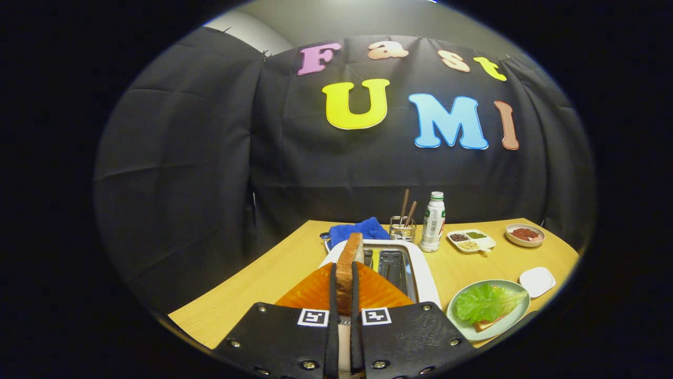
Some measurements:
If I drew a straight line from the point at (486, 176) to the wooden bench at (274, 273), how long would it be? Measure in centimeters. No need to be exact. 90 centimeters.
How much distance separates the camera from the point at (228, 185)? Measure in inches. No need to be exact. 28 inches.
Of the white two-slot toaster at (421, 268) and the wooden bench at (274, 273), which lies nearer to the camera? The white two-slot toaster.
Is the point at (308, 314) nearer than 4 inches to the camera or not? Yes.
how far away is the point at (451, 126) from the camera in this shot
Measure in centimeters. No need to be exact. 57 centimeters.
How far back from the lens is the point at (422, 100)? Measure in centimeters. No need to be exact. 58 centimeters.
